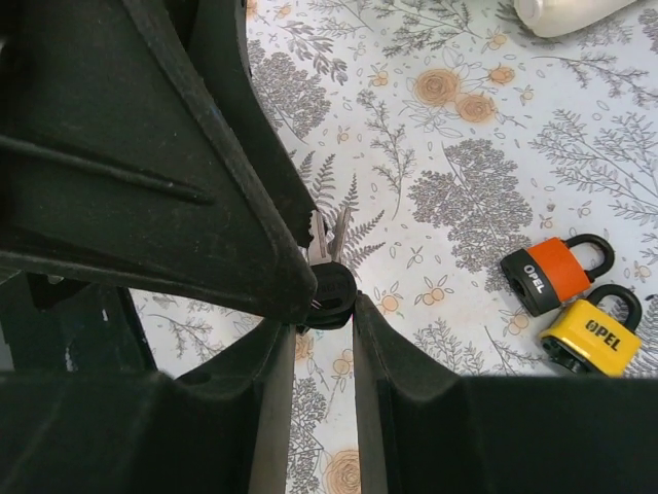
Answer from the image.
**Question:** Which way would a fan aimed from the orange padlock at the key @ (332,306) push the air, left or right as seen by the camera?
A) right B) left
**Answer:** B)

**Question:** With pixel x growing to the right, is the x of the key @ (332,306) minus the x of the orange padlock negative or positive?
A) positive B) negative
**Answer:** B)

